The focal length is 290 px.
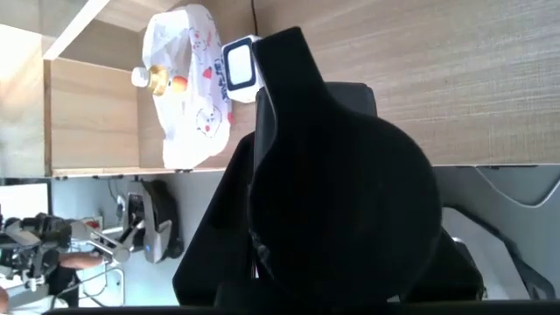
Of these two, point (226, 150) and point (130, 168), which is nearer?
point (226, 150)

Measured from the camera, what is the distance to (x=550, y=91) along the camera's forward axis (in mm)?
296

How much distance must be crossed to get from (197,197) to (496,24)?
6.453 ft

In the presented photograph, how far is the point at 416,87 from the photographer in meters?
0.388

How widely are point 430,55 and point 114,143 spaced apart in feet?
2.941

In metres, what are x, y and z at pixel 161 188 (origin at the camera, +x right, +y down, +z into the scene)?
(-0.958, 0.255, 2.337)

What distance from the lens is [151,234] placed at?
2211 millimetres

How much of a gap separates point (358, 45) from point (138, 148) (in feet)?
2.610

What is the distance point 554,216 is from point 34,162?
57.48 inches

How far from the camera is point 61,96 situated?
2.617 ft

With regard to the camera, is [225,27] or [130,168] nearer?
[225,27]

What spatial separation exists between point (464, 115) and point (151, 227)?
229.9 centimetres

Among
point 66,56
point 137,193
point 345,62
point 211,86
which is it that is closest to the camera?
point 345,62

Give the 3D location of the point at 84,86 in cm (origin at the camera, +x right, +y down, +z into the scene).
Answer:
(-57.3, -21.1, 83.7)

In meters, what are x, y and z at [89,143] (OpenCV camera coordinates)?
(-0.566, -0.043, 0.851)

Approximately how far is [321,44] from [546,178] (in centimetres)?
78.1

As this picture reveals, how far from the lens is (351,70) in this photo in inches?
18.06

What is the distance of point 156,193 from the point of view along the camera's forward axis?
2.272 meters

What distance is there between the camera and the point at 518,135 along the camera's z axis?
312 mm

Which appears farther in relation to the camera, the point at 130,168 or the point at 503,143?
the point at 130,168

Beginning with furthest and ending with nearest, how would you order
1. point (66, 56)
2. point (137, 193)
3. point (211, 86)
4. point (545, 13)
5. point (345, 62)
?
point (137, 193) → point (66, 56) → point (211, 86) → point (345, 62) → point (545, 13)

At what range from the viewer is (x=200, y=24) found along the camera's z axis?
23.49 inches

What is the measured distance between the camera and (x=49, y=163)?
78.5 cm
